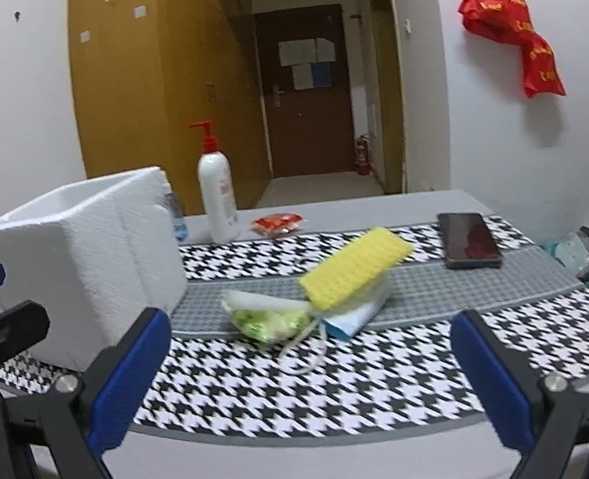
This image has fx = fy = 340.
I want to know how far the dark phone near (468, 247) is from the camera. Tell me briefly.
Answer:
Roughly 40.2 cm.
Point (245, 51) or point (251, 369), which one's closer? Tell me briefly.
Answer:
point (251, 369)
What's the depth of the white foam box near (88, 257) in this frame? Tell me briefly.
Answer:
Looks like 23.4 cm.
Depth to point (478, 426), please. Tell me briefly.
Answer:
18.7 cm, roughly.
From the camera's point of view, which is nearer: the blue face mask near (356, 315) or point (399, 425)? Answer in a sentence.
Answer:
That's point (399, 425).
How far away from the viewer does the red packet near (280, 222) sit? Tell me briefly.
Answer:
54.5 cm.
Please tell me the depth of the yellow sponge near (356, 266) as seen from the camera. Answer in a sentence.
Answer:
The depth is 32.9 cm.
